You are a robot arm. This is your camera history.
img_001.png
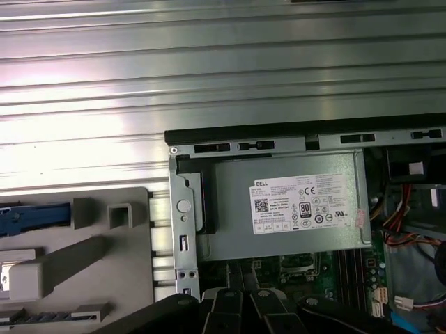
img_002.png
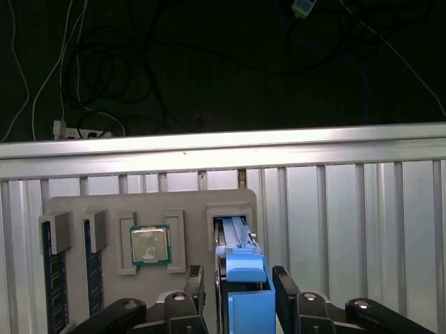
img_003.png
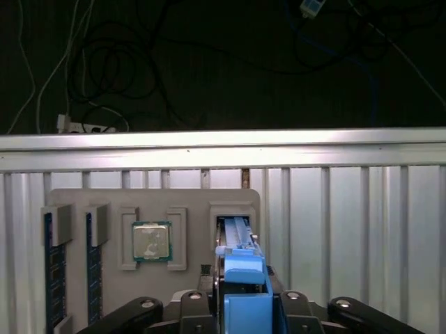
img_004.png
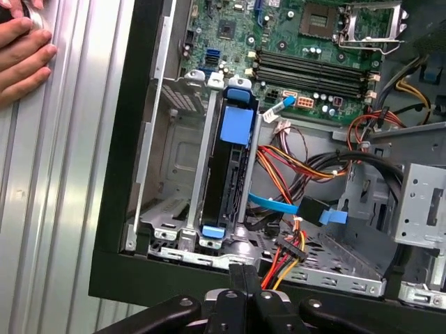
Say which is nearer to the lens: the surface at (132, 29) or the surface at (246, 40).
the surface at (132, 29)
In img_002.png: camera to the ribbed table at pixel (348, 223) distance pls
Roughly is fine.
279 millimetres
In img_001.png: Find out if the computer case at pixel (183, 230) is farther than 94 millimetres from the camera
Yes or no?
yes
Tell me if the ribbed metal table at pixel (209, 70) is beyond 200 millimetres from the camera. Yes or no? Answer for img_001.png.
yes
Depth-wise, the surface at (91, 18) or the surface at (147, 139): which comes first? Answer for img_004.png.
the surface at (147, 139)
